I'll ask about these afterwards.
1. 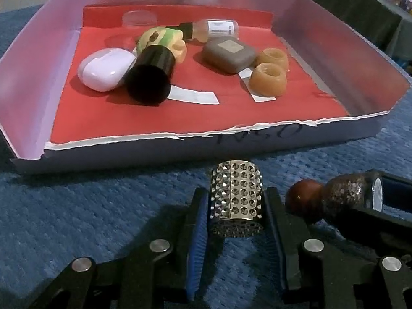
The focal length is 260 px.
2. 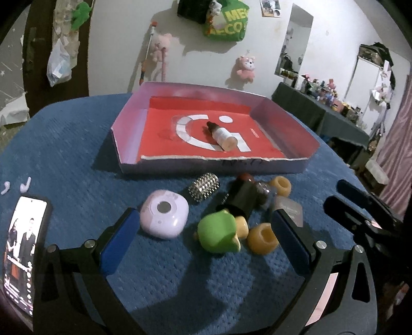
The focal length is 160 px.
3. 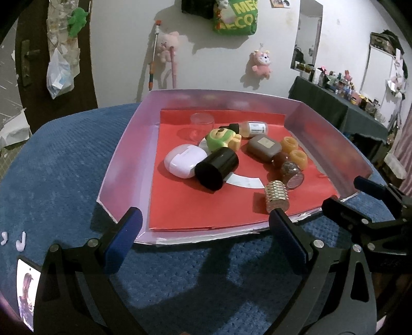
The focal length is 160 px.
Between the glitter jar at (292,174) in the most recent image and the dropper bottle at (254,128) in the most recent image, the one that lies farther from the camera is the dropper bottle.
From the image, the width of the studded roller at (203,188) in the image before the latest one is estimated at 1 inch.
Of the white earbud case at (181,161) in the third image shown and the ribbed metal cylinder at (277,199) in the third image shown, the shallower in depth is the ribbed metal cylinder.
